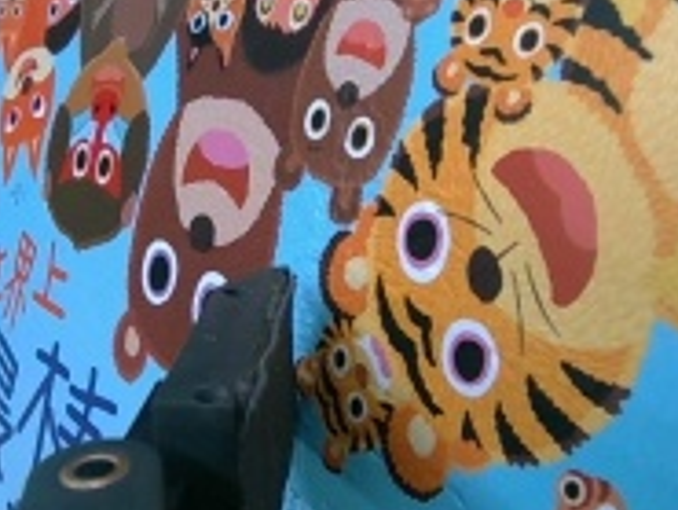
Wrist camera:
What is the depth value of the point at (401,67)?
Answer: That's 0.098 m.
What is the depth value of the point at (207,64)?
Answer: That's 0.138 m.
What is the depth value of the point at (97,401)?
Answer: That's 0.161 m.
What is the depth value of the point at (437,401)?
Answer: That's 0.088 m.
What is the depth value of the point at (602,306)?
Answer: That's 0.075 m.
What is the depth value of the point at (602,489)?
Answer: That's 0.074 m.
